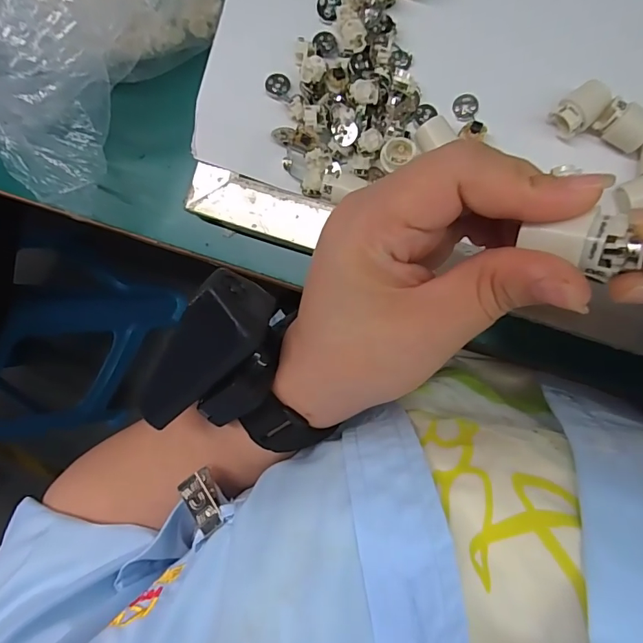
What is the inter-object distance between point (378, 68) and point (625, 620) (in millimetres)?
280

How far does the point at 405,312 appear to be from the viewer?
0.468 ft

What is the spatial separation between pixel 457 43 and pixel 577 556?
15.85 inches

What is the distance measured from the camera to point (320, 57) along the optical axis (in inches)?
10.23

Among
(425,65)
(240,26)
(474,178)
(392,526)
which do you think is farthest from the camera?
(425,65)

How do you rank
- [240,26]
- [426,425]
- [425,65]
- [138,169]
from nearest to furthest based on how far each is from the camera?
[426,425] < [240,26] < [138,169] < [425,65]

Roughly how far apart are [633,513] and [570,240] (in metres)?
0.10

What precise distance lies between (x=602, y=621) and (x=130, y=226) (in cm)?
33.0

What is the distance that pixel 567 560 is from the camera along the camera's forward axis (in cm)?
14.3

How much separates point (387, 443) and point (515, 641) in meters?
0.07

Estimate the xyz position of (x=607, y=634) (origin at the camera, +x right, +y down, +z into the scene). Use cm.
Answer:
(8.2, 8.9, 12.8)

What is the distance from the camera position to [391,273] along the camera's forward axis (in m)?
0.14

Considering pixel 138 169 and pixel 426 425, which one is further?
pixel 138 169

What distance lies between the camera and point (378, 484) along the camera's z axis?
0.16m

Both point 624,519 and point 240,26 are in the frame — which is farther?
point 240,26

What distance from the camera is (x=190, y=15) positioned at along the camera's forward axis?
0.29m

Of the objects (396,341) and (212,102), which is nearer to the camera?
(396,341)

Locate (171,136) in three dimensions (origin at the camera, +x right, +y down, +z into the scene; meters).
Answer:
(-0.109, -0.134, 0.325)

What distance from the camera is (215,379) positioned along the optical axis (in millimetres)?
174

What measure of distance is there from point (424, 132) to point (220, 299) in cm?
17.6

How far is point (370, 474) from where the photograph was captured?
0.535 ft

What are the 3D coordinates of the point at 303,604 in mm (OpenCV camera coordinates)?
(-6, 85, 135)

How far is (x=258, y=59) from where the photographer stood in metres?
0.27
